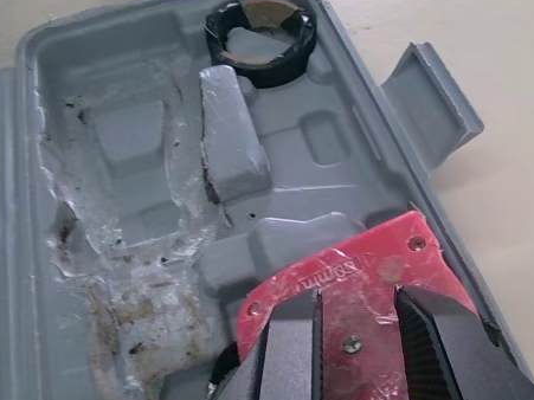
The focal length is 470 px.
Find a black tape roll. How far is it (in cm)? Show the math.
Location: (261, 13)
Endpoints: (209, 47), (315, 37)
Span in the image = sqrt((315 - 209)^2 + (47 - 37)^2) = 106 px
True span ≈ 4.2 cm
Depth = focal length * true span / span in the image = 470 * 4.2 / 106 = 18.6 cm
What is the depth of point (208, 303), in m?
0.141
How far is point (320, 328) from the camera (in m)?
0.080
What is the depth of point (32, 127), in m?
0.164
